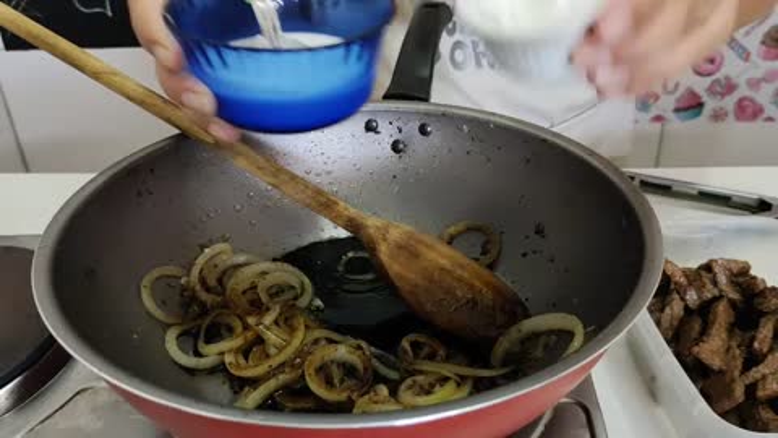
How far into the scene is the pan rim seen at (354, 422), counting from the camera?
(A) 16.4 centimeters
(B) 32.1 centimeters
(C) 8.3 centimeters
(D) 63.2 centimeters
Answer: (D)
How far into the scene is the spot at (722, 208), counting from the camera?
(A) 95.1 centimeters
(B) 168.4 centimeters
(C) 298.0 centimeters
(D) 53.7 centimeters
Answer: (A)
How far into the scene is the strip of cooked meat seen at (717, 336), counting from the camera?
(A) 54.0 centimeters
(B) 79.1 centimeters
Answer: (B)
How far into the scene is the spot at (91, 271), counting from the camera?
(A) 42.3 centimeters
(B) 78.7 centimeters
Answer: (B)
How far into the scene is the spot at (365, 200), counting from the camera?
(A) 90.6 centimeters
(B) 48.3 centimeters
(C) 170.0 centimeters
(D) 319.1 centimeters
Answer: (A)
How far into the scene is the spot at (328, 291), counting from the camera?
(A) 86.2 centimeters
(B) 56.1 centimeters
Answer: (A)
